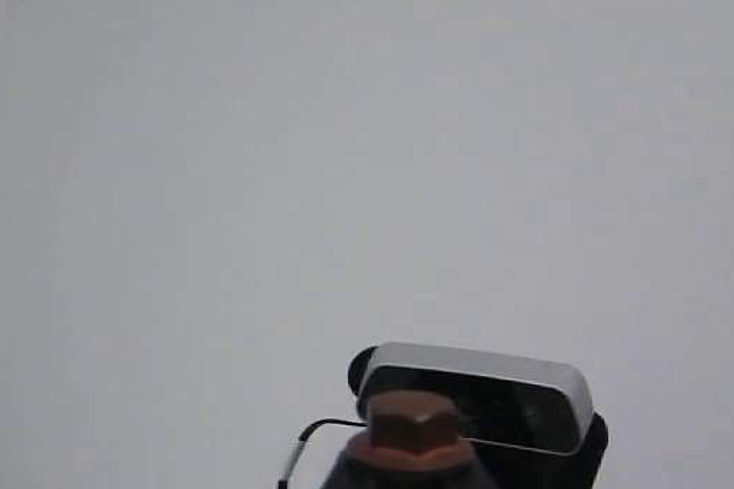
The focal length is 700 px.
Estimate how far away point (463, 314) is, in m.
0.58
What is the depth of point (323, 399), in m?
0.62
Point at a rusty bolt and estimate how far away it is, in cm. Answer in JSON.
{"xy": [413, 421], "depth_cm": 10.6}
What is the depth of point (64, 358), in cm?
67.1
